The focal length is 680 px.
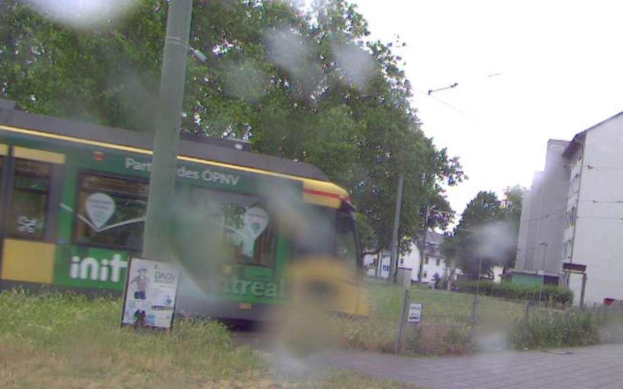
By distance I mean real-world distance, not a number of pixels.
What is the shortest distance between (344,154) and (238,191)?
2168 centimetres

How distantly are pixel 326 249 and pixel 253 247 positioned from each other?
2.56 meters

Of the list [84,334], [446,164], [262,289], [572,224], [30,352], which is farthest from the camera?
[572,224]

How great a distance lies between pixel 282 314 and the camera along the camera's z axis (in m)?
13.1

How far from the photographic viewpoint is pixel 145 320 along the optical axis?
377 inches

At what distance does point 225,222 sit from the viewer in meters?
12.9

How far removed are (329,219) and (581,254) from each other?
4344 centimetres

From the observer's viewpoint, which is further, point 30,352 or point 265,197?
point 265,197

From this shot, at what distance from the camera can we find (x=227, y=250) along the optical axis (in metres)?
13.0

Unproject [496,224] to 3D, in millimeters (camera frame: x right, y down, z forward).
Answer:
(20182, 2943, 73011)

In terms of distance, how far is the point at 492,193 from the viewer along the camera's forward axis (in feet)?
247

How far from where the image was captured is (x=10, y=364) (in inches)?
294

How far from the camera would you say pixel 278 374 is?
8450mm

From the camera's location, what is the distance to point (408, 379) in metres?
9.14

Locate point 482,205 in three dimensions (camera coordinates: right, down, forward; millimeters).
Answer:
(19021, 971, 75083)

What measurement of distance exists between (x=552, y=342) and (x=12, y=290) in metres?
11.7

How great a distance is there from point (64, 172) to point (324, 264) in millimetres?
4637

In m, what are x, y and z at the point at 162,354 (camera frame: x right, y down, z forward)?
(-1.77, 1.87, 8.55)

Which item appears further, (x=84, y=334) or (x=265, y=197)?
(x=265, y=197)

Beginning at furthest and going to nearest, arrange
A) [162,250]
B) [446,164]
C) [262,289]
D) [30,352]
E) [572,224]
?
[572,224], [446,164], [262,289], [162,250], [30,352]

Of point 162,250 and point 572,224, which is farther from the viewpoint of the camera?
point 572,224

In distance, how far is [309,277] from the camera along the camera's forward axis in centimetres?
1339

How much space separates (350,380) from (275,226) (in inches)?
209
